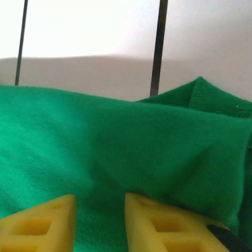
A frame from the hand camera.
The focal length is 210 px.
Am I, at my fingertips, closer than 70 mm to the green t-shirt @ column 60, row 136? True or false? True
